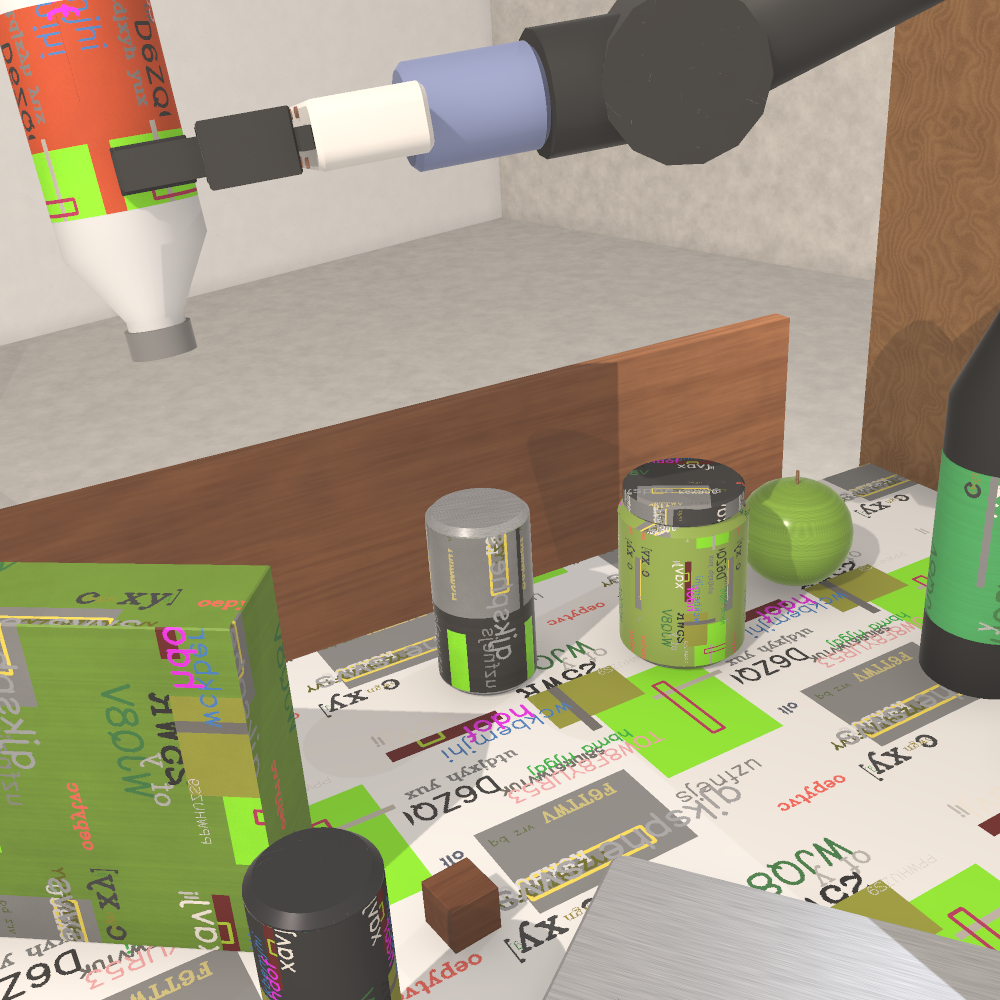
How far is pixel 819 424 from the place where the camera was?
276.1 cm

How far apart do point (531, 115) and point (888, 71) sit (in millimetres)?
3433

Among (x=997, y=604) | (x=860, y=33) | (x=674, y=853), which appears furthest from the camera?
(x=997, y=604)

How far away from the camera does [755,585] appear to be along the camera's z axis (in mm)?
870

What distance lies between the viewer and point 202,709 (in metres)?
0.514

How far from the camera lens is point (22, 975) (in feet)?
1.877

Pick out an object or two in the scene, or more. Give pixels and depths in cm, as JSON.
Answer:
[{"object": "can", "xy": [482, 590], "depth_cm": 72.4}, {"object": "jar", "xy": [683, 562], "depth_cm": 73.6}]

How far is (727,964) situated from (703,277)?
3.624 metres

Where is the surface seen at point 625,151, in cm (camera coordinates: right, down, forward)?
(47.2, -131.0, 441.0)

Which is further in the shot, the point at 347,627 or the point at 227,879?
the point at 347,627

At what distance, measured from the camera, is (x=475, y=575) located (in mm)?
720

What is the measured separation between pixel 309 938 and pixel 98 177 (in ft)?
1.025

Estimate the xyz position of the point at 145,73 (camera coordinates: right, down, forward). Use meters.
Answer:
(-0.147, -0.177, 0.486)

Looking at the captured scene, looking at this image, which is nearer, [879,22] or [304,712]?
[879,22]

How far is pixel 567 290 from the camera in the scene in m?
3.931

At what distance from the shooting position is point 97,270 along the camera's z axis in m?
0.502

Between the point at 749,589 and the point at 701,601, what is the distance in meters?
0.130

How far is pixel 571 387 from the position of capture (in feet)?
3.347
